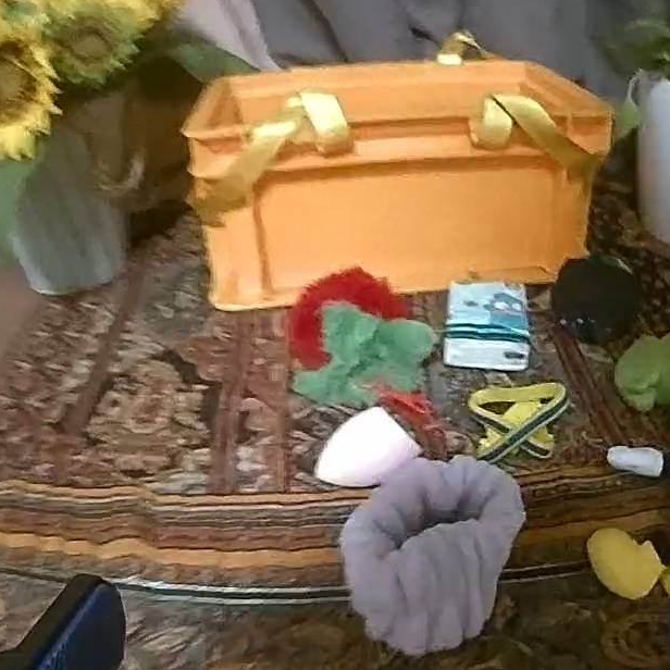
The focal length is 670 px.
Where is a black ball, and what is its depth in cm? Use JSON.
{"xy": [595, 296], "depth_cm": 41.6}
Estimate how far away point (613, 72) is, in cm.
65.6
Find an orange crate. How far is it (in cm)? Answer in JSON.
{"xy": [395, 193], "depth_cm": 44.3}
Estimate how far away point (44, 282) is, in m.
0.517
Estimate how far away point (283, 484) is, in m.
0.350
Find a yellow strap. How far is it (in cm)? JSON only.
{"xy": [516, 417], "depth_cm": 35.3}
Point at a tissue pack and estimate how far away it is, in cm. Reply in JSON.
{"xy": [486, 325], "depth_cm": 41.5}
